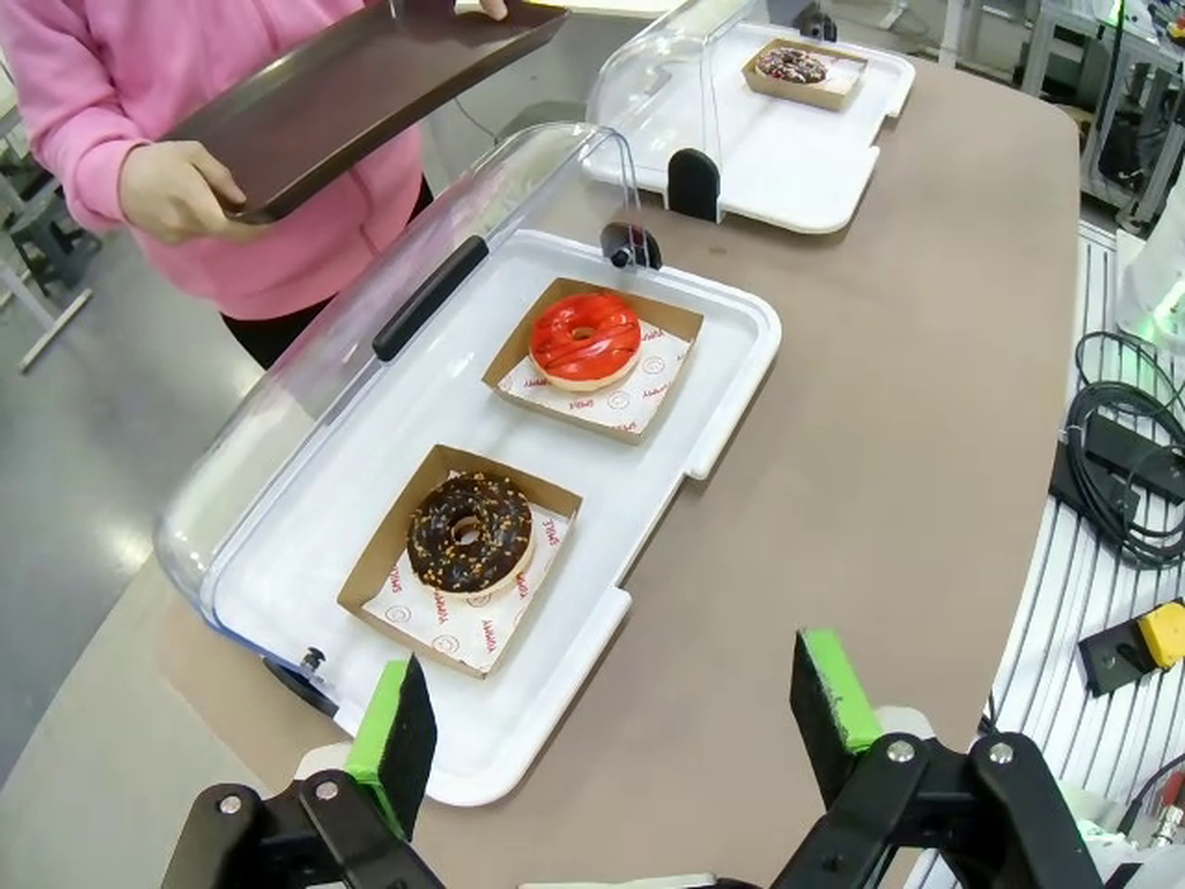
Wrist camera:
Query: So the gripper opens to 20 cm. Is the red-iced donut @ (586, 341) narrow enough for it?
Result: Yes.
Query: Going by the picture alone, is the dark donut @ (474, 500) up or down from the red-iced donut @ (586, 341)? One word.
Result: down
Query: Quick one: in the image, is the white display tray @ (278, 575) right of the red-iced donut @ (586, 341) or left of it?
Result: left
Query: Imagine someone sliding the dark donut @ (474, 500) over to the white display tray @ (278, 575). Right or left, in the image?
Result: left
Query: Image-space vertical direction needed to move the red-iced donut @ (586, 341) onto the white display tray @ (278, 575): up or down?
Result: down
